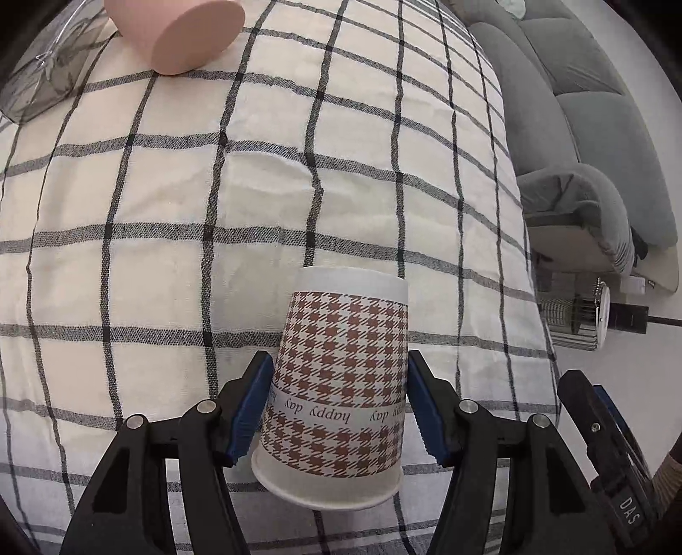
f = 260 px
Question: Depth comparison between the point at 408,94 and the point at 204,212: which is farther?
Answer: My answer is the point at 408,94.

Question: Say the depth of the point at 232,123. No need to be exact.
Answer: Looks like 11 centimetres.

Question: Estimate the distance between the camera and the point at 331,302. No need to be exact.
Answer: 9 centimetres from the camera.

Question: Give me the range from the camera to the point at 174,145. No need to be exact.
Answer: Depth: 10 centimetres.

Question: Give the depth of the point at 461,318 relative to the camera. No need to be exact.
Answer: The depth is 18 centimetres.

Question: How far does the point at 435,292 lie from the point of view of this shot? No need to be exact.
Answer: 17 centimetres, roughly.

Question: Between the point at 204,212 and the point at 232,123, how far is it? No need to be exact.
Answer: About 5 centimetres.

